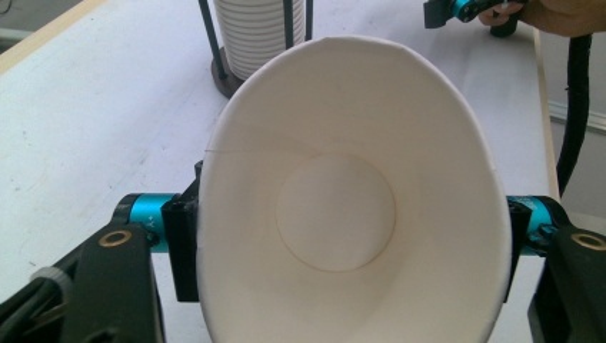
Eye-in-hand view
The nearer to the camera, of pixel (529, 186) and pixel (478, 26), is pixel (529, 186).
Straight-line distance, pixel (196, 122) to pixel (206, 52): 4.1 inches.
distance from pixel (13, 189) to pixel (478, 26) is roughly 18.3 inches
